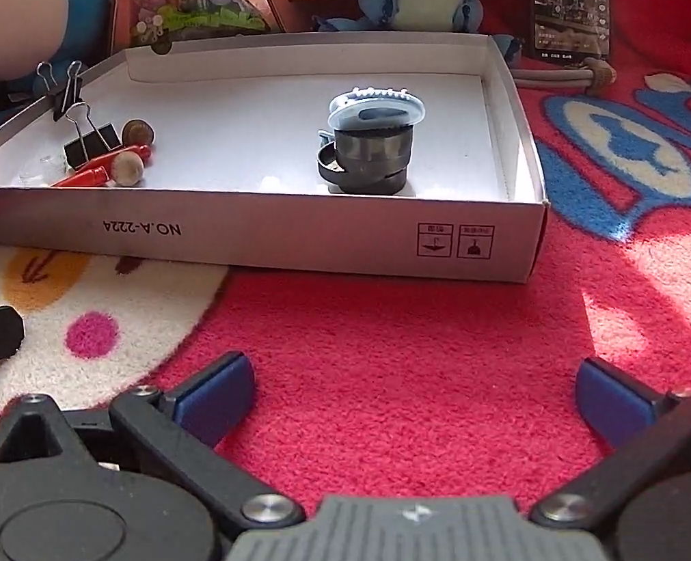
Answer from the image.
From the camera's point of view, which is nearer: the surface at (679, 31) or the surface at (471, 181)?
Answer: The surface at (471, 181).
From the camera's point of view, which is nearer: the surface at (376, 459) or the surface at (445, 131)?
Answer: The surface at (376, 459).
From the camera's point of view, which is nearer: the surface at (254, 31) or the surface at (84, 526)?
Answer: The surface at (84, 526).
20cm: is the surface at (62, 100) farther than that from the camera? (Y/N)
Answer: Y.
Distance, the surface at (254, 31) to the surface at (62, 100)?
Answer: 15.9cm.
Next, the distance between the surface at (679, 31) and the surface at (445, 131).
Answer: 30.4cm.
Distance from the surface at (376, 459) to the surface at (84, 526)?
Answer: 9.4cm.
